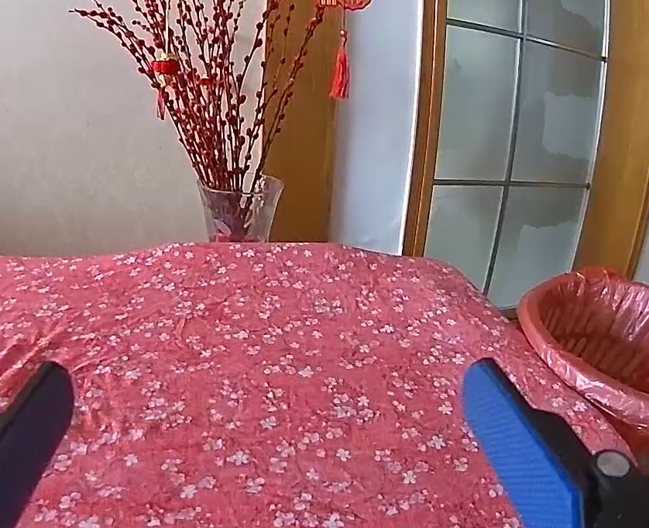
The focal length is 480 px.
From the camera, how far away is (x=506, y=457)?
0.306 ft

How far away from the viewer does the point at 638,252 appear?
150.5 cm

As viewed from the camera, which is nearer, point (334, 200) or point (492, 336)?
point (492, 336)

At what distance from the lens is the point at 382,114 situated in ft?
3.47

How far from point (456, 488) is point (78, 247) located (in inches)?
38.82

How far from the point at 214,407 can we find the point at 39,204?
85.8cm

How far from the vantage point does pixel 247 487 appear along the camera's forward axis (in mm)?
256

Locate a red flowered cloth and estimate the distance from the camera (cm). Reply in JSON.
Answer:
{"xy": [196, 365], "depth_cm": 36.1}

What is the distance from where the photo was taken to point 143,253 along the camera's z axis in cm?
50.9

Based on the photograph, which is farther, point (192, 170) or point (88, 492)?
point (192, 170)

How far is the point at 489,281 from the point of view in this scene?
175.1cm

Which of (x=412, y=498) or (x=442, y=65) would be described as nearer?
(x=412, y=498)

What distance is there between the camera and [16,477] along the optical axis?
0.07 m

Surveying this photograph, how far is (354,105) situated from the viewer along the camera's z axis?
103.3cm

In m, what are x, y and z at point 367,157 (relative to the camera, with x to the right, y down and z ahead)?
(0.103, -0.248, 1.092)

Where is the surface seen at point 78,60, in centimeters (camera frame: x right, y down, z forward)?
(-50.4, -42.1, 83.0)

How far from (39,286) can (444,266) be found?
472 mm

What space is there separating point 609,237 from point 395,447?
5.526 feet
